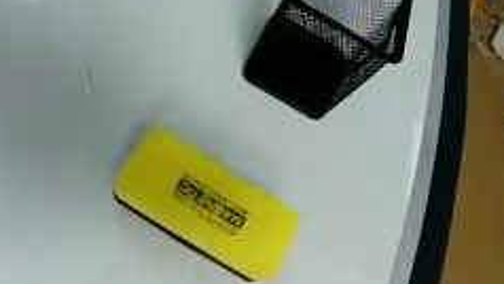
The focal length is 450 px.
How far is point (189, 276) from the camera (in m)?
0.263
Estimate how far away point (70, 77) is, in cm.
29.6
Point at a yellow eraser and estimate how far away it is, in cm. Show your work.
Location: (170, 183)
Endpoints: (130, 157), (284, 254)
Span in the image = √((284 - 130)² + (254 - 157)²) = 182 px
True span ≈ 10.8 cm
Distance = focal length × true span / span in the image = 450 × 10.8 / 182 = 26.7 cm
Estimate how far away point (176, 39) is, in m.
0.331
